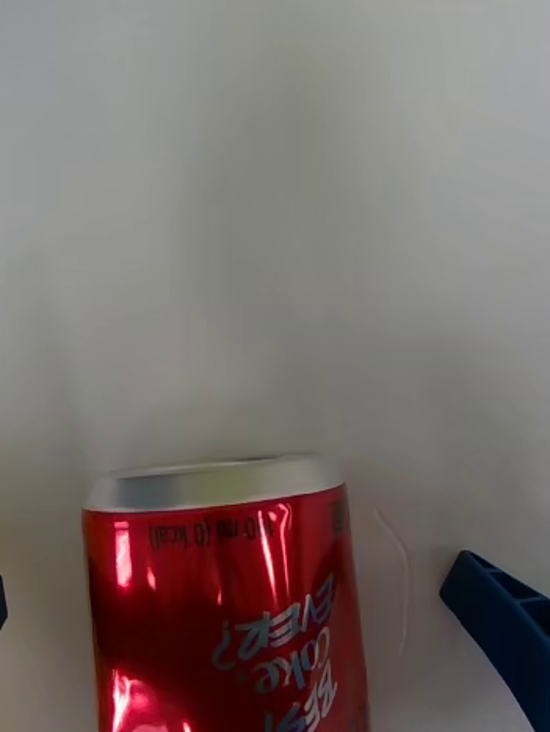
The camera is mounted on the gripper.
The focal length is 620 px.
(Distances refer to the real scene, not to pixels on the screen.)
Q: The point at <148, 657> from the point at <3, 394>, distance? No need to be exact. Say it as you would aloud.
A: Nine centimetres.
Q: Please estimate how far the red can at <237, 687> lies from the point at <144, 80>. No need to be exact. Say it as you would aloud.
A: Fifteen centimetres.
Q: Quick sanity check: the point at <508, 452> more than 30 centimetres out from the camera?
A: Nope.
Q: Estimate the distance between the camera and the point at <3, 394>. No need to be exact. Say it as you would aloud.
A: Sixteen centimetres.
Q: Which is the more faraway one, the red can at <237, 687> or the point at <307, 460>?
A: The point at <307, 460>.
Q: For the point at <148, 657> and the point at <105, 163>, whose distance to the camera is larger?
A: The point at <105, 163>.
